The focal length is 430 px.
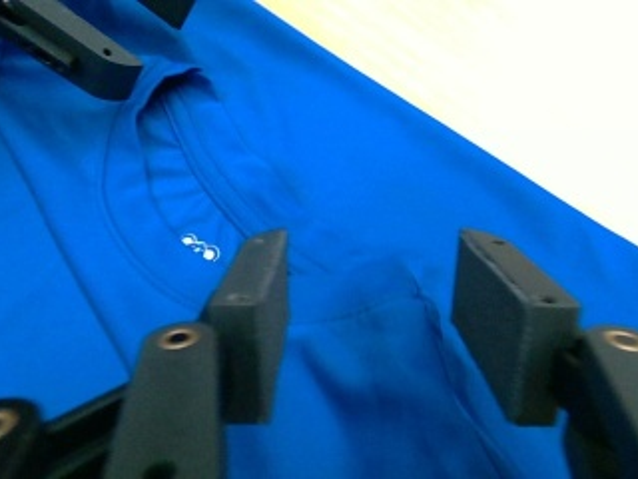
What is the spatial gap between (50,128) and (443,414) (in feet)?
0.58

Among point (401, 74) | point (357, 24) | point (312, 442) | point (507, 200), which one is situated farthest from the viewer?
point (357, 24)

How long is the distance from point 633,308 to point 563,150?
0.07 meters

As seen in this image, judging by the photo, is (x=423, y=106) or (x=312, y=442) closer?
(x=312, y=442)

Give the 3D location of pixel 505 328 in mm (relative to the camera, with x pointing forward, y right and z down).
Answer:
(74, 32, 15)

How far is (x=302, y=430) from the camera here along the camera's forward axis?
0.11 metres

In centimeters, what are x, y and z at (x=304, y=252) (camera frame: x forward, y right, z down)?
(14.5, -0.5, 0.4)

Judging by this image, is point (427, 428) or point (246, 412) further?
point (427, 428)

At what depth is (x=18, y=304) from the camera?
135mm

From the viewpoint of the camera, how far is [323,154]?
17.0 centimetres

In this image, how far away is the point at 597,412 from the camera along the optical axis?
5.8 centimetres

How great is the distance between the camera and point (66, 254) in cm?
14.3

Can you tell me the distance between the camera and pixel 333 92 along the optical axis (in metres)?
0.19

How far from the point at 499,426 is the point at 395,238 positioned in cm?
6.9

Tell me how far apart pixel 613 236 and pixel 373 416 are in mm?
101

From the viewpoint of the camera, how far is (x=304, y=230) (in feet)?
0.49

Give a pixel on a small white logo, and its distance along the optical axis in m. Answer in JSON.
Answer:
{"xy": [202, 244], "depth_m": 0.146}

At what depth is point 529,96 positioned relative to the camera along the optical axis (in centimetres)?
18.7
